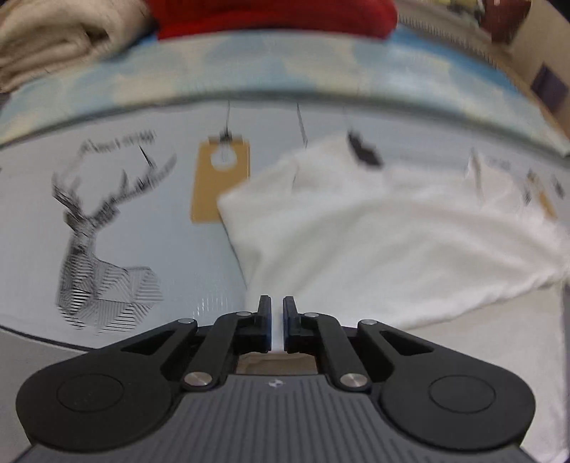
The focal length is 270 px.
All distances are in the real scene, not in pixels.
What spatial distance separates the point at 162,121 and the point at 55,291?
0.249 meters

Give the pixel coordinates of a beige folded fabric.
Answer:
[46, 46]

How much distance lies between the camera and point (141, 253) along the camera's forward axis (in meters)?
0.224

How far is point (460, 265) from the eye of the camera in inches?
9.55

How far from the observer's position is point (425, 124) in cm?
36.1

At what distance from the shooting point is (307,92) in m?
0.351

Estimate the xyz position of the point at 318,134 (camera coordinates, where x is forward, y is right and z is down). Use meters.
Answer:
(0.315, 0.051, -0.131)

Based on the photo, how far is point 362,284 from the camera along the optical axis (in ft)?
0.746

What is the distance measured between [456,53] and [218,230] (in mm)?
1081

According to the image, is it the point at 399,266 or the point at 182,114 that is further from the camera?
the point at 182,114

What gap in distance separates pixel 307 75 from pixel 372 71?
15.0cm

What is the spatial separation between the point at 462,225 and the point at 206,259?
0.297m

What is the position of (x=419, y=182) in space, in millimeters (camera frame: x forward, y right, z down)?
(294, 177, -70)

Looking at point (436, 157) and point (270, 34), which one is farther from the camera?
point (270, 34)

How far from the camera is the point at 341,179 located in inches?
10.42

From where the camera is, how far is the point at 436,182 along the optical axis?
0.298m

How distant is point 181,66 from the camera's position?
0.377m

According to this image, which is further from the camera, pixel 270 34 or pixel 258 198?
pixel 270 34
